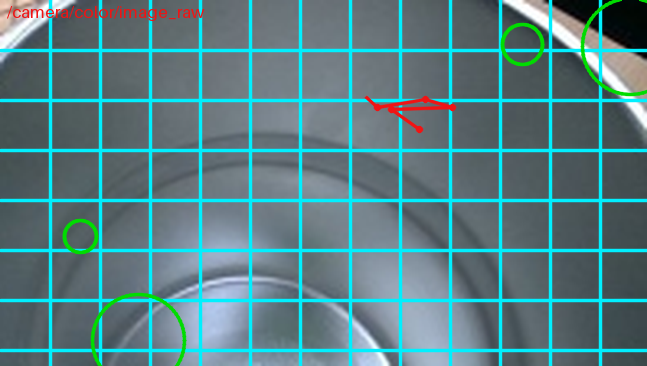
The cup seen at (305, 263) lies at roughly 12 cm from the camera.
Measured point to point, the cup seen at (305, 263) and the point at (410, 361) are 2 cm apart.
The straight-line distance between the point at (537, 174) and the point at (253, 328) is 5 cm.
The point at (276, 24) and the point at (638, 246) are 5 cm apart.
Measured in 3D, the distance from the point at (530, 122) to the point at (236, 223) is 5 cm.
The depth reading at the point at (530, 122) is 9 cm.
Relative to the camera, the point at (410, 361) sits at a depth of 11 cm.
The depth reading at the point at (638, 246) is 8 cm.
